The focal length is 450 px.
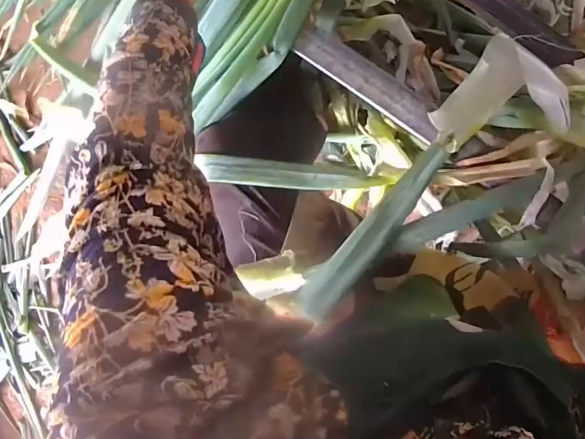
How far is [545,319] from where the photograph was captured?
490 millimetres

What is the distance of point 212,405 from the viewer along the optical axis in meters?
0.18

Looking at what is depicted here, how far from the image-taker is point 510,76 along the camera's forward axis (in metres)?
0.45

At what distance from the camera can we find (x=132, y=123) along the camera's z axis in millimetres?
288

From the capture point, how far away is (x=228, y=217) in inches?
18.83

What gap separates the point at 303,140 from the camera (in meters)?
0.74

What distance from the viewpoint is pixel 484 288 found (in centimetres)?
60.3

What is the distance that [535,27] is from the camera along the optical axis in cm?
43.6
